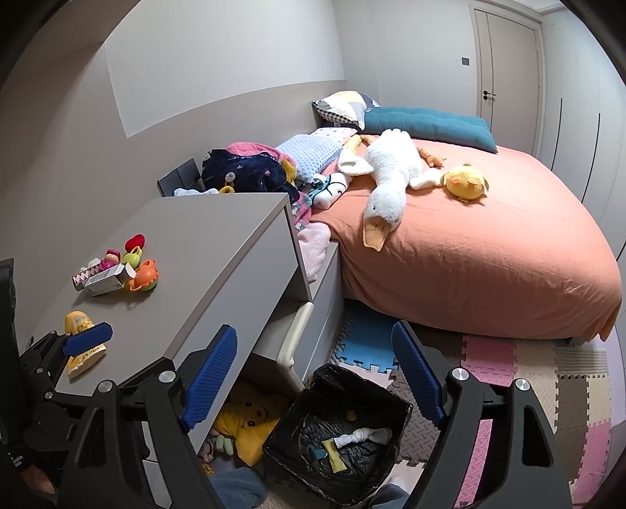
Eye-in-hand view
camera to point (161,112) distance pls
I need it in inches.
~21.4 inches
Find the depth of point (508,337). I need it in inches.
~31.0 inches
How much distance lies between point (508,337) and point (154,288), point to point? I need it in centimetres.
~125.2 centimetres
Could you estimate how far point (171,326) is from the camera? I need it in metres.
~0.247 metres
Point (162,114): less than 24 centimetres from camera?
no
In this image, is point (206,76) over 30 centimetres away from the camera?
yes
